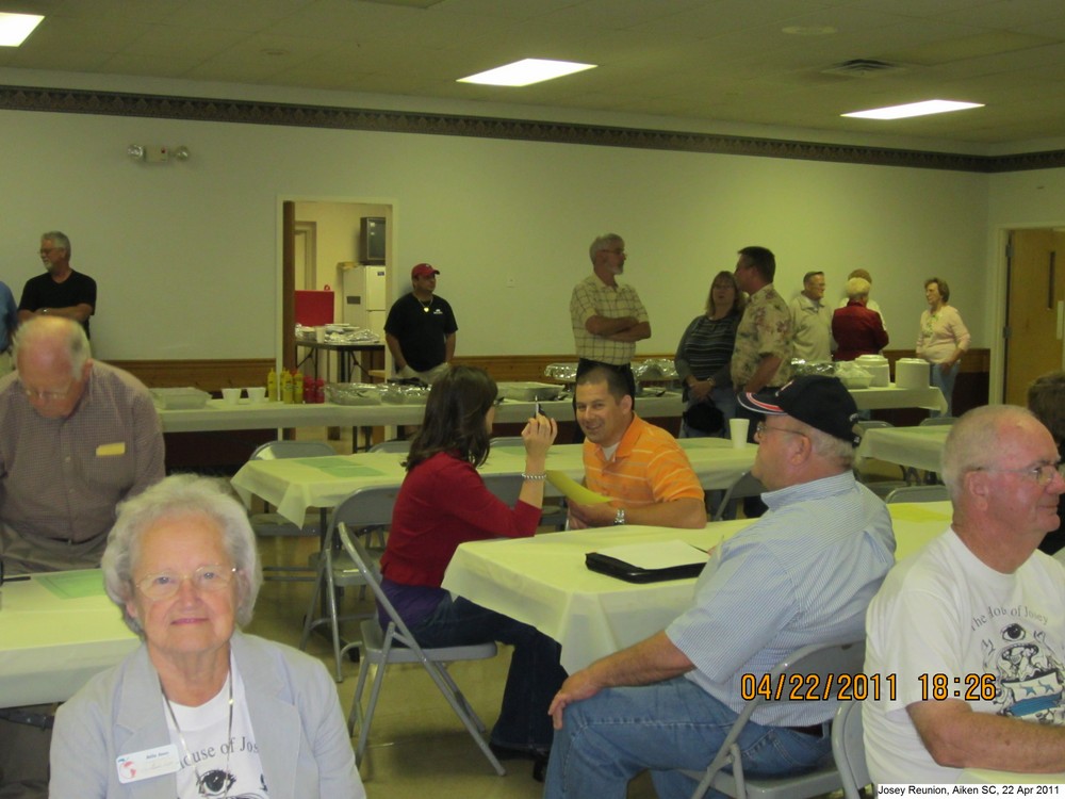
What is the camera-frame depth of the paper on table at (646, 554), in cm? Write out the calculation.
Opposite edges: (599, 554), (695, 546)
Physical span across the view ≈ 26.0 cm
Span in pixels = sqrt((695 - 599)^2 + (554 - 546)^2) = 96 px
Focal length ≈ 1200 px
Distance = focal length * physical span / span in pixels = 1200 * 26.0 / 96 = 325.0 cm
